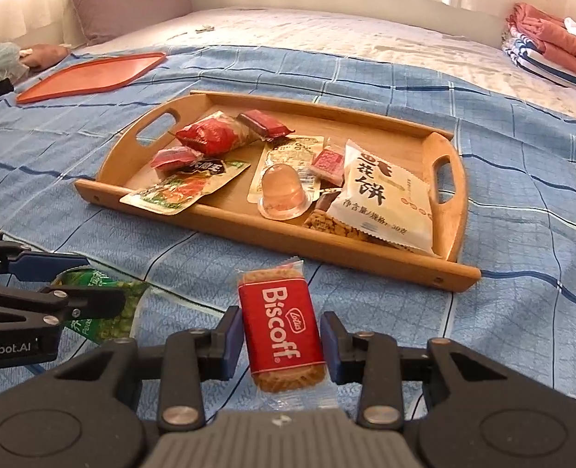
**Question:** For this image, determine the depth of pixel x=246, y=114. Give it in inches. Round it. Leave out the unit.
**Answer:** 16

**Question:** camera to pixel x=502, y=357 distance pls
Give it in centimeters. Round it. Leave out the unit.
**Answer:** 20

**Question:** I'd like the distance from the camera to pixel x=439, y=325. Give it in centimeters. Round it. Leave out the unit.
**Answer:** 22

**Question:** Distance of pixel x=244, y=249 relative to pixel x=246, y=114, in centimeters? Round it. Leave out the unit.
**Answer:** 21

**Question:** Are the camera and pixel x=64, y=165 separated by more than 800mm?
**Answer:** No

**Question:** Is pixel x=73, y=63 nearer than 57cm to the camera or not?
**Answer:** No

